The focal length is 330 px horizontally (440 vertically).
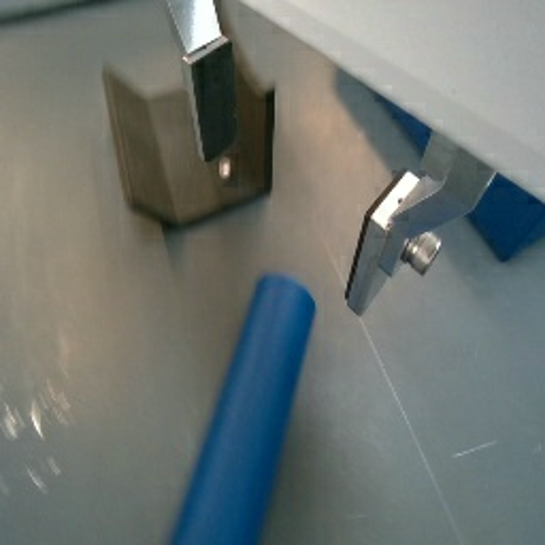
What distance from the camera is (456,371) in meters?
0.214

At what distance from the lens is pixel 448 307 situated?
233mm

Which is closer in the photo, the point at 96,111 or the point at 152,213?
the point at 152,213

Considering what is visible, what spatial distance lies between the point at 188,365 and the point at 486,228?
233 millimetres

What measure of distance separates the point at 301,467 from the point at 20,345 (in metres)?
0.189

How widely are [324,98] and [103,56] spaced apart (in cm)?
23.0

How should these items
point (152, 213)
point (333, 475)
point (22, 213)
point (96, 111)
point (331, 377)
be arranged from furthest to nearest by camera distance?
point (96, 111), point (22, 213), point (152, 213), point (331, 377), point (333, 475)

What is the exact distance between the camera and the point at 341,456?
19.3cm

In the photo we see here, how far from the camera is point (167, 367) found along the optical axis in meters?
0.212

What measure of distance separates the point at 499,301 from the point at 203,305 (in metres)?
0.211

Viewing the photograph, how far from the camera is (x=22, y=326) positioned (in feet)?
0.723

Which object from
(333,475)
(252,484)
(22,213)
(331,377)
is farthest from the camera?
(22,213)

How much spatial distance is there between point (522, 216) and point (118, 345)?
0.280m

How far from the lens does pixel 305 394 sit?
0.206 meters

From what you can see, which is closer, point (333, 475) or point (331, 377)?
point (333, 475)

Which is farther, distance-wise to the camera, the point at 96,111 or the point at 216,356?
the point at 96,111

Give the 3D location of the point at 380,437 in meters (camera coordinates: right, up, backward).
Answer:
(0.068, -0.074, -0.197)

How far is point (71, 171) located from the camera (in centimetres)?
27.7

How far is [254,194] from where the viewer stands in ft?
0.863

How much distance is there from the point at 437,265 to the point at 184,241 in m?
0.190

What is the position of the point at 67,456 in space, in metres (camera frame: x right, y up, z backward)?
(-0.115, -0.080, -0.190)

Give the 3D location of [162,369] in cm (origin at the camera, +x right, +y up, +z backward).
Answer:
(-6.6, -4.6, -21.1)

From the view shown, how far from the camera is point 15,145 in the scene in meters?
0.287
